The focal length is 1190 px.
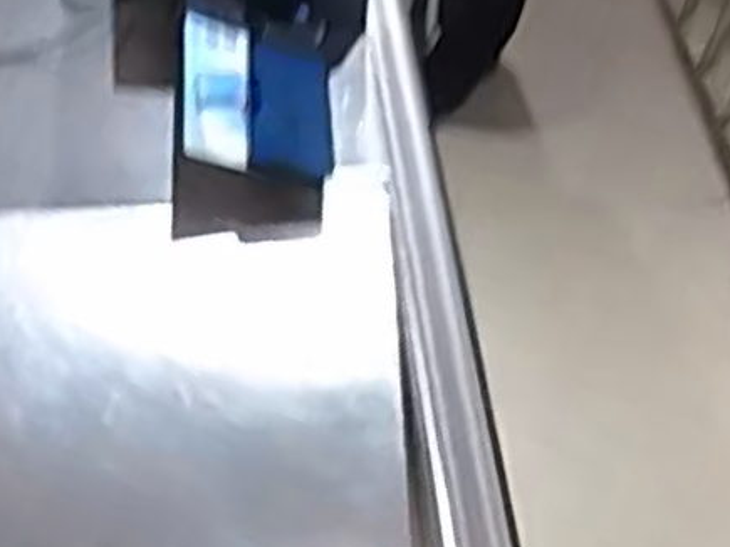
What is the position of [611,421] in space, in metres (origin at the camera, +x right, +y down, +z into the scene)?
(0.475, 0.297, 2.524)

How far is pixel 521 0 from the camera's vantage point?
244.9cm

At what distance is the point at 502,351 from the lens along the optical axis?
264.2 cm

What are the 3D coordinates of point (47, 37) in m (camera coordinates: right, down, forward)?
(-0.326, -0.243, 1.185)

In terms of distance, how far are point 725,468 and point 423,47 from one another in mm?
1003

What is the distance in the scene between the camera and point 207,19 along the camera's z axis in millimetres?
1102

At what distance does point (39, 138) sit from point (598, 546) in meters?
1.75

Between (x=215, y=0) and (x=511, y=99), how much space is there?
1.45 m

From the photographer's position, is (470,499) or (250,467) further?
(250,467)

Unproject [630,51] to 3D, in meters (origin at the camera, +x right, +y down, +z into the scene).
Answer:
(0.494, -0.431, 2.444)

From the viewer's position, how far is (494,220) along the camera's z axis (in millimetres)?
2619

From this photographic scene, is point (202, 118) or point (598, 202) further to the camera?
point (598, 202)

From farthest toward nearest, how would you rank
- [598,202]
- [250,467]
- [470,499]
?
1. [598,202]
2. [250,467]
3. [470,499]

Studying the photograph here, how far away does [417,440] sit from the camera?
963 millimetres

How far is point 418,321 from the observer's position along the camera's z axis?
3.223 ft

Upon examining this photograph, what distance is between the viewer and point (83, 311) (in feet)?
3.32

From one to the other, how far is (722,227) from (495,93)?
0.51 meters

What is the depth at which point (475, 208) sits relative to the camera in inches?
102.96

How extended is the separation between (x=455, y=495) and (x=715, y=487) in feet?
5.39

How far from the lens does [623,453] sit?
2.51 m

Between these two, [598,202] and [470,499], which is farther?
[598,202]

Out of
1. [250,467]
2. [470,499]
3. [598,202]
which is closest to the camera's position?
[470,499]

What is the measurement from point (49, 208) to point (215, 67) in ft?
0.67
